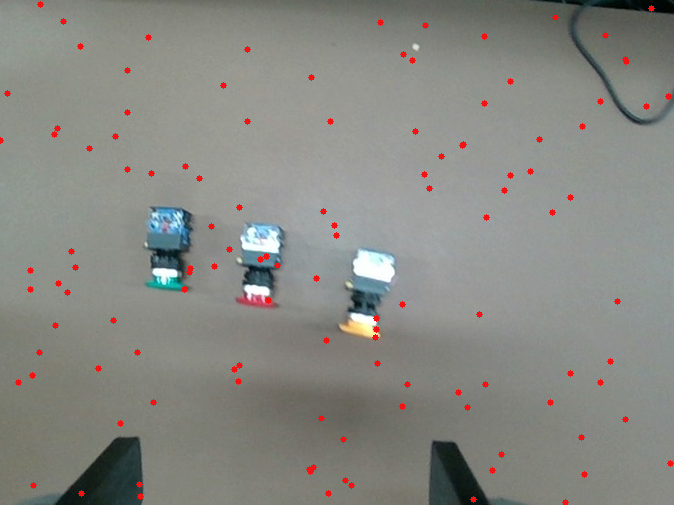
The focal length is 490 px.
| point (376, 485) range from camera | 0.478 m |
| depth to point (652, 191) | 0.479 m |
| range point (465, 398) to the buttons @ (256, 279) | 0.234 m |
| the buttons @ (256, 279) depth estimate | 0.463 m |
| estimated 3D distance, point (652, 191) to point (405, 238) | 0.240 m |
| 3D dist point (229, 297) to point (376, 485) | 0.237 m |
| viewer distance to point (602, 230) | 0.479 m |
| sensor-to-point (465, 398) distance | 0.478 m |
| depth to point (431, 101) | 0.488 m |
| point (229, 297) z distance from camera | 0.488 m |
